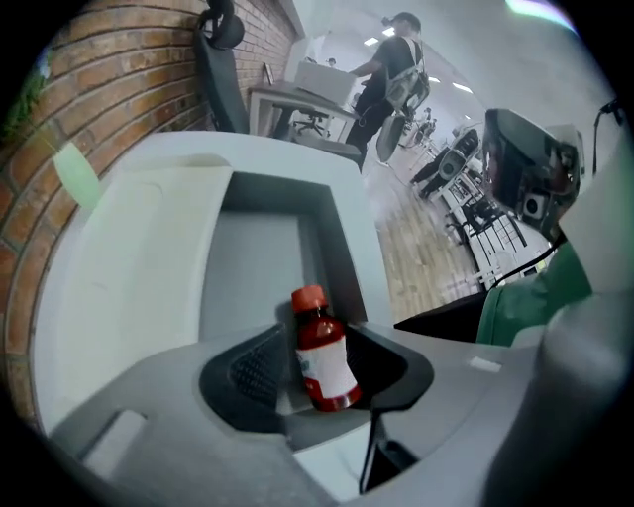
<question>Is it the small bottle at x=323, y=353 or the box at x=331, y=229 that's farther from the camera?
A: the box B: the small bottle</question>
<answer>A</answer>
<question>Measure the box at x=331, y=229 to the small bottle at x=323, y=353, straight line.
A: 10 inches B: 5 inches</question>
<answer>B</answer>
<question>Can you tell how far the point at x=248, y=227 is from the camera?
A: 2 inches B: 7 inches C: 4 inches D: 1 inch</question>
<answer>B</answer>
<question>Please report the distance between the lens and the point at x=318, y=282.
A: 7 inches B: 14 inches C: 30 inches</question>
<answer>A</answer>
